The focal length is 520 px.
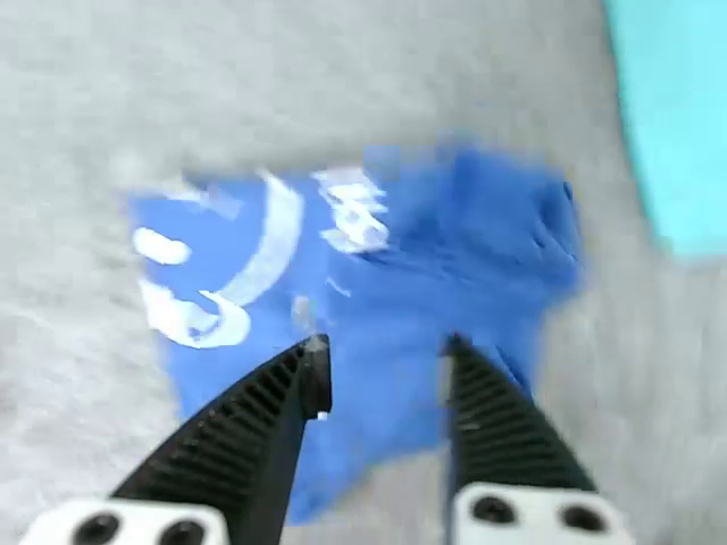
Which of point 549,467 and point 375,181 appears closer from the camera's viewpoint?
point 549,467

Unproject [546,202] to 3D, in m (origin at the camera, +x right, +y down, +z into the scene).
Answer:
(0.082, -0.027, 0.215)

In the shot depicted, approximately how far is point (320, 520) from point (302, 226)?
0.506 feet

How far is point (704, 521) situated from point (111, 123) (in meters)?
0.358

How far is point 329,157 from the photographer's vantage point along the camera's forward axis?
226 mm

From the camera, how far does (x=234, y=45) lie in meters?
0.215

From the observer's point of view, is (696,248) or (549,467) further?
(696,248)

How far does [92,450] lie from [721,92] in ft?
1.049

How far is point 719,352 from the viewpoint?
0.253 metres

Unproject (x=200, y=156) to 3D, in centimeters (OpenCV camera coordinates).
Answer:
(-6.6, -4.8, 22.5)

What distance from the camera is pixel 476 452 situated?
8.9 cm

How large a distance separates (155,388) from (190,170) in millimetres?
106

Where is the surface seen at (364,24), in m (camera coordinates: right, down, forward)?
(0.005, -0.100, 0.214)

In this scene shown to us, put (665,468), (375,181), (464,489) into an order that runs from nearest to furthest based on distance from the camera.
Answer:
1. (464,489)
2. (375,181)
3. (665,468)

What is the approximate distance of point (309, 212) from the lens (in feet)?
0.724

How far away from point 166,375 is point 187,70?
0.139 m

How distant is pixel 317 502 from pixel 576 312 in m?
0.156

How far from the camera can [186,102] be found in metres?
0.221

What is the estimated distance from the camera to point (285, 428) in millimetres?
104

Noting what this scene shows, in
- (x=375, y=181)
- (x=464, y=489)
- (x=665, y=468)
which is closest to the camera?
(x=464, y=489)

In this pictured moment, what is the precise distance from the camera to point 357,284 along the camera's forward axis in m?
0.223

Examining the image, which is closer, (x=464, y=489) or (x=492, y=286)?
(x=464, y=489)

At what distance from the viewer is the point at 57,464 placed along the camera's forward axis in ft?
0.840
